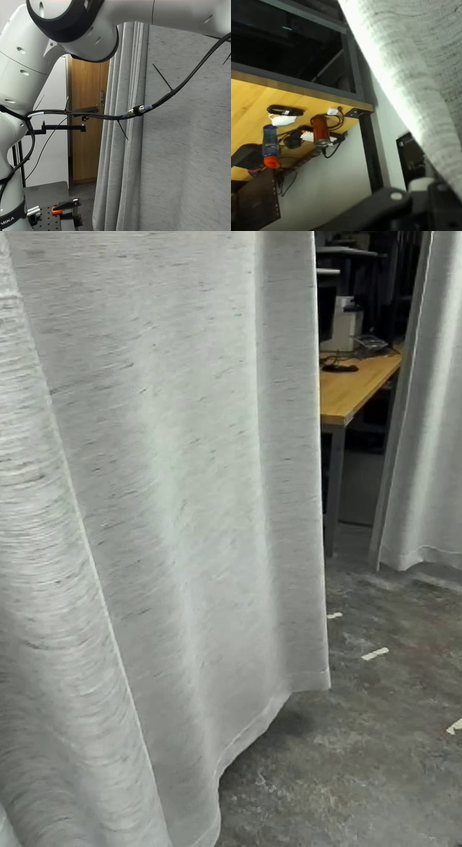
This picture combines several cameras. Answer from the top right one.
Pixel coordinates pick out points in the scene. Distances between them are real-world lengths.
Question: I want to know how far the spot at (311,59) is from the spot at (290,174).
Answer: 1.0 m.

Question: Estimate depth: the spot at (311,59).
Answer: 2.2 m.

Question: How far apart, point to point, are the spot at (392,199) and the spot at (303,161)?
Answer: 2.4 m.

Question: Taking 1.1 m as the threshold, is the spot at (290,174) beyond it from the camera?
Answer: Yes.

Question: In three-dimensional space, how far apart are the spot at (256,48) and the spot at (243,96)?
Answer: 0.4 m.

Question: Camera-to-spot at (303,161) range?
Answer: 2.5 m.

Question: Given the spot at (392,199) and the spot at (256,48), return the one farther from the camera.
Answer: The spot at (256,48).

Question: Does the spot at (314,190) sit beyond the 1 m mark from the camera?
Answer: Yes.

